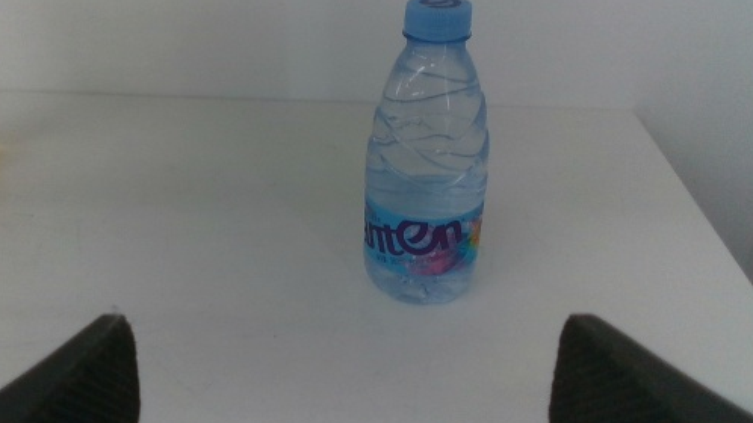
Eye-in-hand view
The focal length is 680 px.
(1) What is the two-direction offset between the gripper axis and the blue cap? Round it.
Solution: Right 5 cm, up 4 cm
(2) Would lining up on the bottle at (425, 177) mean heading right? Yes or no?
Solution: Yes
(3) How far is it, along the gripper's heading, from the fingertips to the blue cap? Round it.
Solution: Roughly 22 cm
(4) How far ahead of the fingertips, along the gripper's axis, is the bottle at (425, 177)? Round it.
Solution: Roughly 23 cm
